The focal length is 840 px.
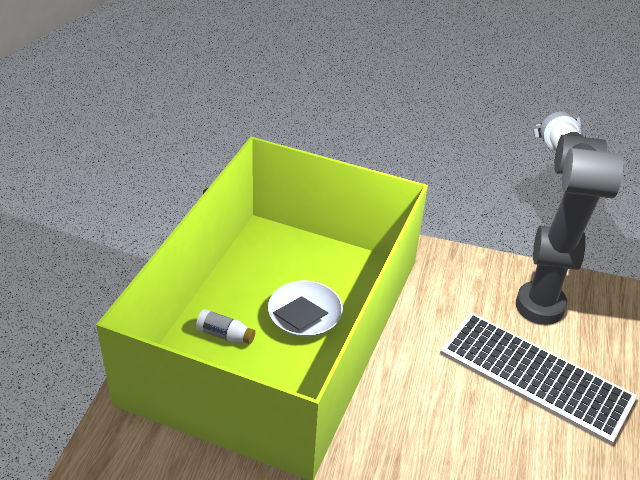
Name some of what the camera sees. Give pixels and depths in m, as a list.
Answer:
- bottle (224, 327): 1.641 m
- bowl (313, 295): 1.754 m

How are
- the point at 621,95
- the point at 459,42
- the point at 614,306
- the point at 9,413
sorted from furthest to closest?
the point at 459,42, the point at 621,95, the point at 9,413, the point at 614,306

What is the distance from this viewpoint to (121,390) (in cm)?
149.8

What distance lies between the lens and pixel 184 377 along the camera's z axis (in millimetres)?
1394

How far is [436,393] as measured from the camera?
5.239 feet

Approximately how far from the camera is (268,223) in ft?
6.352

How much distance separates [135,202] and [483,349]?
1.953 meters

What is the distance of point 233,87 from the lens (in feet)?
12.858

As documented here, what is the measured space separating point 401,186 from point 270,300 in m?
0.359

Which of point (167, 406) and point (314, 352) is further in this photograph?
point (314, 352)

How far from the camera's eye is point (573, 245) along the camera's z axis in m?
1.605

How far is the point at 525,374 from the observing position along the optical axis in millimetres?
1619

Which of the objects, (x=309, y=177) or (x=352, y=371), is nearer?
(x=352, y=371)

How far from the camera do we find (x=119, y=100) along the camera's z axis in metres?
3.796

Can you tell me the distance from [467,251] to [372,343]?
15.71 inches

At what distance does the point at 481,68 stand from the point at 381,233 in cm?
254.5

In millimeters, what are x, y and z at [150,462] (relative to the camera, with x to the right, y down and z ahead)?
(-295, 387, 1458)

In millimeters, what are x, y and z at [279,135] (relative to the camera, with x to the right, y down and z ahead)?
(-176, -455, 3648)
